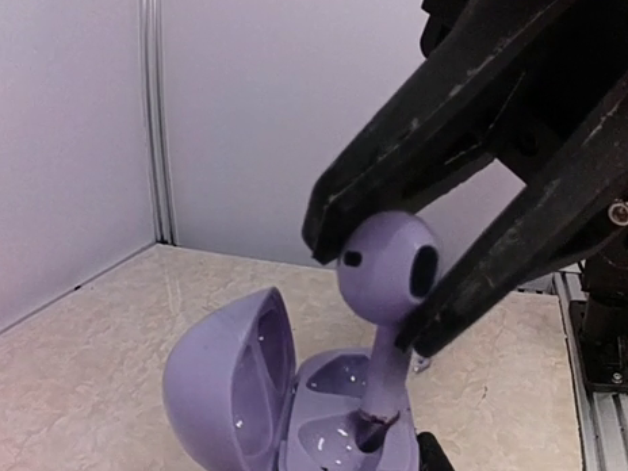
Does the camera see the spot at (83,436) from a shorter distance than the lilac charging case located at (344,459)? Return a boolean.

false

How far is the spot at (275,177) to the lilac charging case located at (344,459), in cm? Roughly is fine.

78

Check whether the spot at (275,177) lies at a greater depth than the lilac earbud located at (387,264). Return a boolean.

true

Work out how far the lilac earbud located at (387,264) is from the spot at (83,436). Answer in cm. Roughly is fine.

45

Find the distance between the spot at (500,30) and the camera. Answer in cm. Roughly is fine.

7

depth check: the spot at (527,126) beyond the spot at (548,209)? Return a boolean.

true

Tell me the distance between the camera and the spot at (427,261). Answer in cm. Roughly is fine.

6

